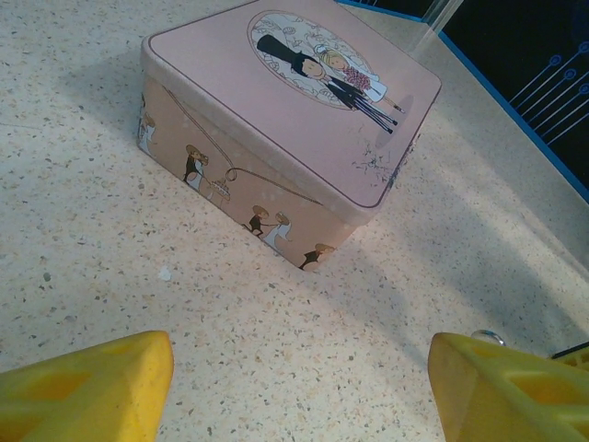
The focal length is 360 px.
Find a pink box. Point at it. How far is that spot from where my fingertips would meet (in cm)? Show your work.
Where the fingertips would meet: pixel (299, 352), depth: about 9.3 cm
Pink box: pixel (304, 120), depth: about 23.5 cm
Forward = object depth - fingertip depth = 23.5 - 9.3 = 14.2 cm
Right of the fingertips: about 0.5 cm
Down from the fingertips: about -10.0 cm
Total distance = sqrt(forward^2 + right^2 + down^2) = sqrt(14.2^2 + 0.5^2 + (-10.0)^2) = 17.4 cm
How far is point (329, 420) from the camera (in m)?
0.22
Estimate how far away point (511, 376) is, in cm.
6.8
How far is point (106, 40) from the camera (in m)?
0.33
